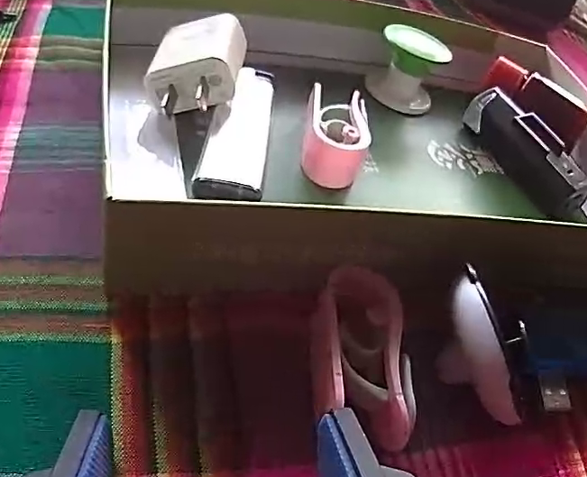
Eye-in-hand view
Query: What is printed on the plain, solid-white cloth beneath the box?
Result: The cloth is multicoloured plaid, not plain white.
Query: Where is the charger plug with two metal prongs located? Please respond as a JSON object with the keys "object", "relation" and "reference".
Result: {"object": "charger plug", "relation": "in", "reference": "open box"}
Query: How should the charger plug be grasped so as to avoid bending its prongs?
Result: Grip it by its plastic body.
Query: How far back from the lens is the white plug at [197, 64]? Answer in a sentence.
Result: Relative to the camera, the white plug at [197, 64] sits at a depth of 19.1 cm.
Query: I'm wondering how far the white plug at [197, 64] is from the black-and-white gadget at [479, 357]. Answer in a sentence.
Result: The actual distance between the black-and-white gadget at [479, 357] and the white plug at [197, 64] is close to 13.5 cm.
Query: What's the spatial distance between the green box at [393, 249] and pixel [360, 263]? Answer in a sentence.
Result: The straight-line distance between the green box at [393, 249] and pixel [360, 263] is 1.0 cm.
